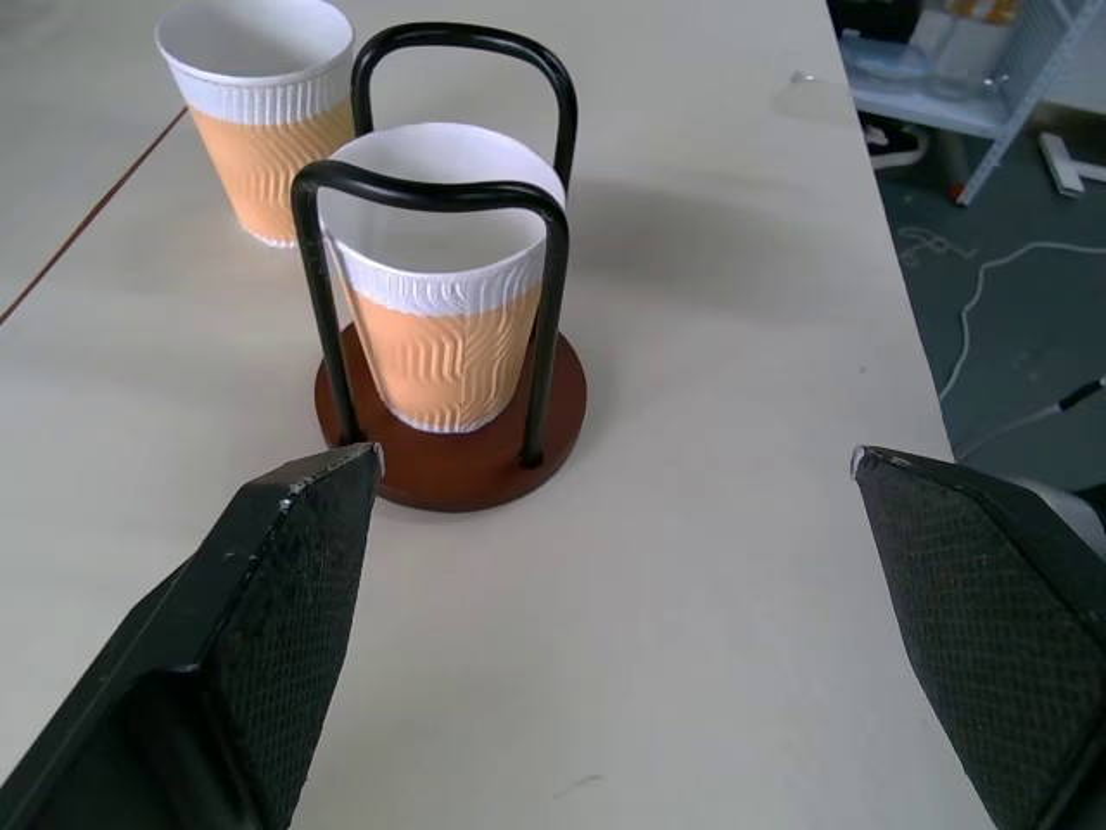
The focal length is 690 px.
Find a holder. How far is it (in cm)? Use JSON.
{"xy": [474, 471], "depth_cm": 24.5}
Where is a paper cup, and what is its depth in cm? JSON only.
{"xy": [294, 94], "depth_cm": 24.9}
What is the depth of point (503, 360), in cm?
22.5
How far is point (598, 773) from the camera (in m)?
0.198
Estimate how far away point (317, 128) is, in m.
0.265
